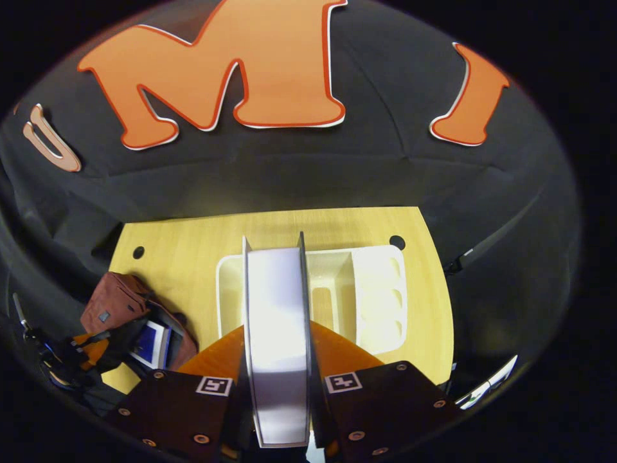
[request] I'd like to know the distance between the surface at [191, 372] and the surface at [201, 92].
[reply] about 0.305 meters
[request] What's the distance to the surface at [353, 375] from the camera position?
[reply] about 0.066 meters
[request] Under 0.16 meters from the camera, the surface at [191, 372]?
[reply] yes
